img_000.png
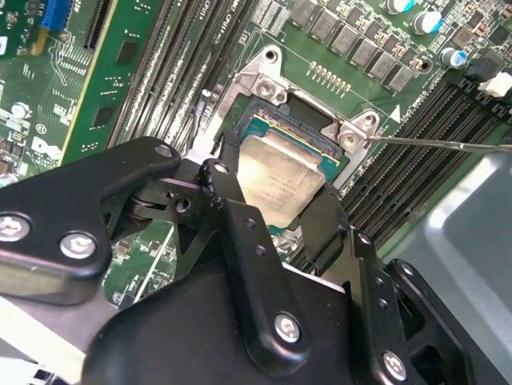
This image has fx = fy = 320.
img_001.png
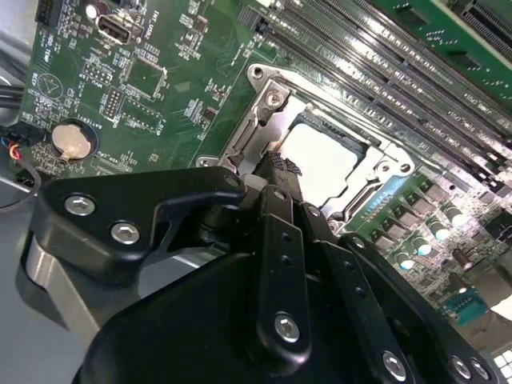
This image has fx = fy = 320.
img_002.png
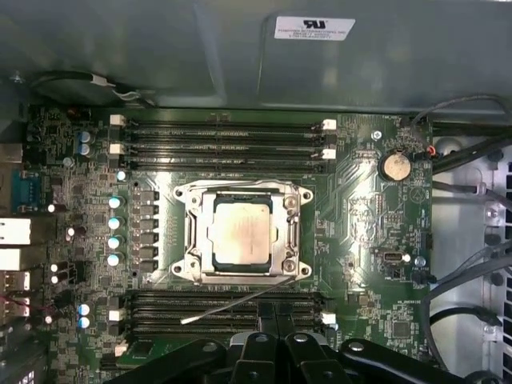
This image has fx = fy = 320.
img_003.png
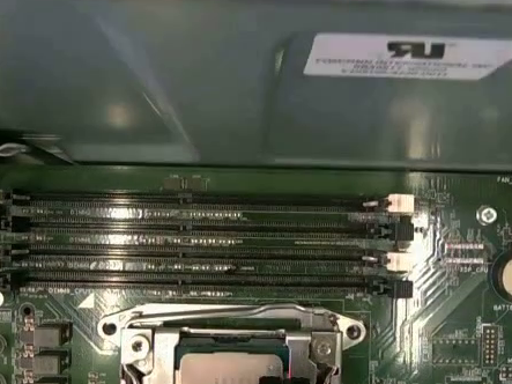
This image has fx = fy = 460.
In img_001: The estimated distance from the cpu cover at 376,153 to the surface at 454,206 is 6.5 cm.
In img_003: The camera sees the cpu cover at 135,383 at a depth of 16.7 cm.
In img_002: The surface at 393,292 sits 23.8 cm from the camera.
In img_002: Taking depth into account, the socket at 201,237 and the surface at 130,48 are 12.9 cm apart.
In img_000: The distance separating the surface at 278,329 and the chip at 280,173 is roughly 8.9 cm.
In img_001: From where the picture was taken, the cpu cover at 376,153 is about 16.2 cm away.
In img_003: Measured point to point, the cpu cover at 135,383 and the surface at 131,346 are 1.4 cm apart.
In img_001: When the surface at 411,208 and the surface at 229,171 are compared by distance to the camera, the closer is the surface at 229,171.
